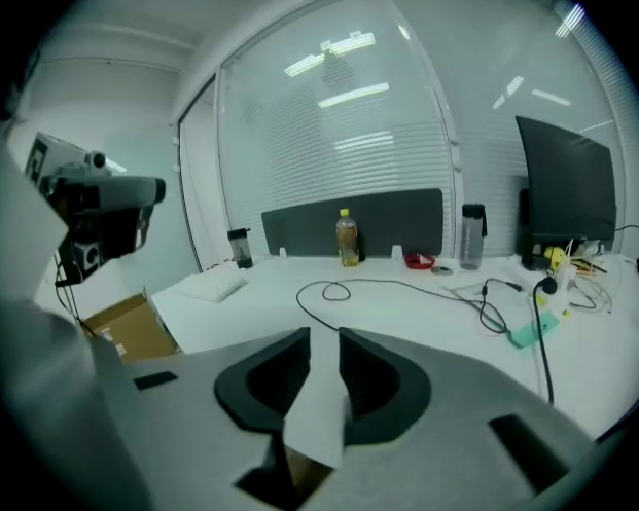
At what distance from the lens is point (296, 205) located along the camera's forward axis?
676 millimetres

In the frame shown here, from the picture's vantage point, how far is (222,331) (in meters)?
0.301

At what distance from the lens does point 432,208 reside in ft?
1.440

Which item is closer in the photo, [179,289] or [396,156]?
[396,156]

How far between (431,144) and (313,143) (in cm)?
47.0

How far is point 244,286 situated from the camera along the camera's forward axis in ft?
1.717

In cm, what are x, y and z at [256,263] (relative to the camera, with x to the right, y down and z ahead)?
(-32.8, 4.3, 77.7)

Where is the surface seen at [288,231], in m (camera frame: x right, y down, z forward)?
(-0.150, -0.115, 0.739)

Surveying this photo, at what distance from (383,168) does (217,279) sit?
0.751 meters

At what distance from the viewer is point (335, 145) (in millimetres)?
547

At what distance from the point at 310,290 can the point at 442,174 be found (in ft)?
1.954

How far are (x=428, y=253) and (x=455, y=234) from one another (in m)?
0.122

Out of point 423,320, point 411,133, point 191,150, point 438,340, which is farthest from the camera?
point 191,150

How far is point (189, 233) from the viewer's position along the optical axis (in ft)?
4.770

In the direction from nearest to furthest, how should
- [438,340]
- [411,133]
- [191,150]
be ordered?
1. [438,340]
2. [411,133]
3. [191,150]

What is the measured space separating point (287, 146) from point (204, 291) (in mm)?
709

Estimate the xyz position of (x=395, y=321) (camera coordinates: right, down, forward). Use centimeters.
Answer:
(14.7, 12.8, 26.8)

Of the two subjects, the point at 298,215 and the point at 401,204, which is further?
the point at 298,215

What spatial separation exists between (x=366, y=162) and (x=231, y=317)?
673mm

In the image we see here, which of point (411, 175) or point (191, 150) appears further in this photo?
point (191, 150)

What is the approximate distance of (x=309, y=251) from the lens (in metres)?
0.722

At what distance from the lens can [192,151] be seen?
4.309 feet

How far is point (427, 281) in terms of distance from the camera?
1.226ft
